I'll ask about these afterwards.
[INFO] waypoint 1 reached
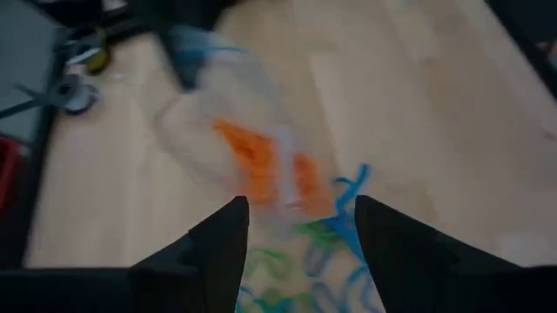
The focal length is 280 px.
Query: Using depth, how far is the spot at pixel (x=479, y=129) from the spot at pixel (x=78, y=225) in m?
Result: 0.546 m or so.
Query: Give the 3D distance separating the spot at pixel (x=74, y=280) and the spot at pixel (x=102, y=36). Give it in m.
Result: Somewhere around 0.637 m.
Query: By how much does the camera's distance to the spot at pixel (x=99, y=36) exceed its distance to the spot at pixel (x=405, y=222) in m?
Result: That's about 0.443 m.
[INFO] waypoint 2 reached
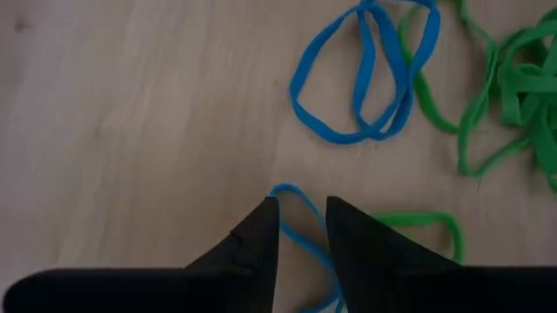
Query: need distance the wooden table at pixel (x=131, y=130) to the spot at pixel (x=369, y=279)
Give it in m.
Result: I get 0.119 m.
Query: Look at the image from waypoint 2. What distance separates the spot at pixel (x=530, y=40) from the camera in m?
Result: 0.123 m.
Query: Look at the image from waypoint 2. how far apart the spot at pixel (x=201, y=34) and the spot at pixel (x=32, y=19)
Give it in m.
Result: About 0.084 m apart.
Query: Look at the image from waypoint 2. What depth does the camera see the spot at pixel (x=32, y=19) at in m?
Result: Close to 0.137 m.
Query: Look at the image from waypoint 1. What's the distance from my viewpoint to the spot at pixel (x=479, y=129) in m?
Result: Depth: 0.319 m.
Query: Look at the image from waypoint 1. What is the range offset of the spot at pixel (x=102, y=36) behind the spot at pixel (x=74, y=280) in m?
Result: About 0.495 m further away.
